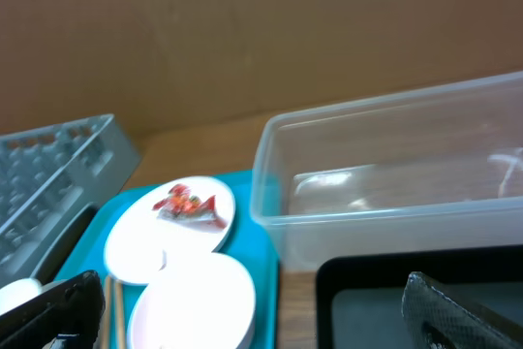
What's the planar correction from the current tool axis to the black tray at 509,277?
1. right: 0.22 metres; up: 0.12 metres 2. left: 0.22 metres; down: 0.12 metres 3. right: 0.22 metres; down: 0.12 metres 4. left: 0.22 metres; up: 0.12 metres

3. right: 0.22 metres; down: 0.12 metres

